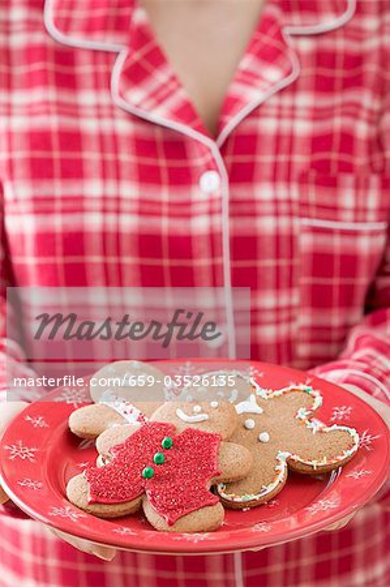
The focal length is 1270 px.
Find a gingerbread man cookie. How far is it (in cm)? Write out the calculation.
Position in the image: (165, 470)
Endpoints: (67, 495), (247, 449)
Span in the image = √((247 - 67)² + (495 - 449)²) = 186 px
Real span ≈ 10.0 cm
Distance = focal length · real span / span in the image = 1270 · 10.0 / 186 = 68.3 cm
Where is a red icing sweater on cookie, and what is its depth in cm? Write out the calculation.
Position in the image: (159, 470)
Endpoints: (88, 480), (217, 462)
Span in the image = √((217 - 88)² + (480 - 462)²) = 130 px
Real span ≈ 7.0 cm
Distance = focal length · real span / span in the image = 1270 · 7.0 / 130 = 68.4 cm
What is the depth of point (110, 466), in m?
0.686
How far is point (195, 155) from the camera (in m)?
0.870
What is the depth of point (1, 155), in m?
0.869
